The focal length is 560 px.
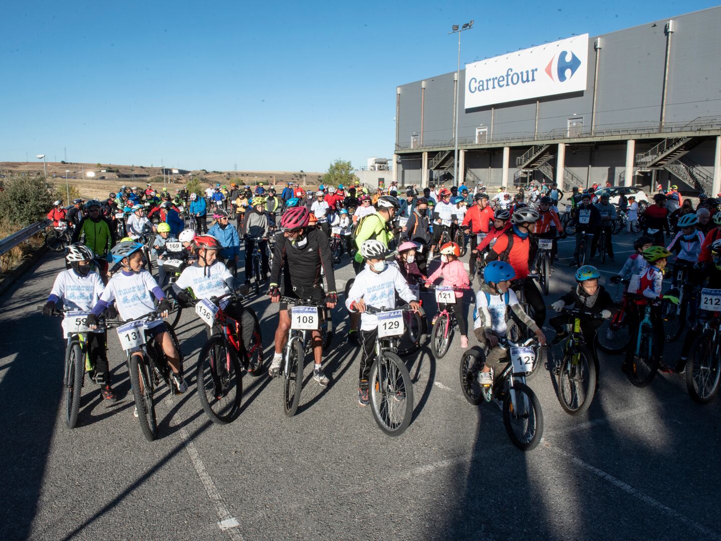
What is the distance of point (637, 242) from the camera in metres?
7.94

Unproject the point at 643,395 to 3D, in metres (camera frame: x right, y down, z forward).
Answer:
(3.06, 1.36, 6.09)

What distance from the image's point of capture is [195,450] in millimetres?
4874

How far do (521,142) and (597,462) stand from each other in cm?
4747

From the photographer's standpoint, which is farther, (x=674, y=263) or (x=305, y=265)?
(x=674, y=263)

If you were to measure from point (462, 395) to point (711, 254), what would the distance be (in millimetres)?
3601

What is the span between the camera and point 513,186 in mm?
50725

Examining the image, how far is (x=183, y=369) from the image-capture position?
247 inches

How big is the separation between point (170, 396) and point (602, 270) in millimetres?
11523

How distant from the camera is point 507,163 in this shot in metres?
50.1

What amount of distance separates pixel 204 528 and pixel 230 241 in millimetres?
6838

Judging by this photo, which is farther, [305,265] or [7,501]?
[305,265]

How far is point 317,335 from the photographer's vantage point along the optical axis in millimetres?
6226

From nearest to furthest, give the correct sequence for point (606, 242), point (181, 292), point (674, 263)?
point (181, 292) → point (674, 263) → point (606, 242)

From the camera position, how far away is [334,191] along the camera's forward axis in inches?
948

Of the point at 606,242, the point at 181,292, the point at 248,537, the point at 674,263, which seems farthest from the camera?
the point at 606,242

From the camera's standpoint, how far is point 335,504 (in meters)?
4.04

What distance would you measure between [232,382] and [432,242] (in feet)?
34.5

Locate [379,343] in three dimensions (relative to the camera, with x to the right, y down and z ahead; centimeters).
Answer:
(18, 69, 531)

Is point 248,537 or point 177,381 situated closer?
point 248,537

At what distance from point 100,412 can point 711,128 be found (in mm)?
39973

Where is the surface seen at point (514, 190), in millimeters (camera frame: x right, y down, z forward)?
(13514, -7017, 49218)

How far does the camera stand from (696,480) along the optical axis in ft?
14.3
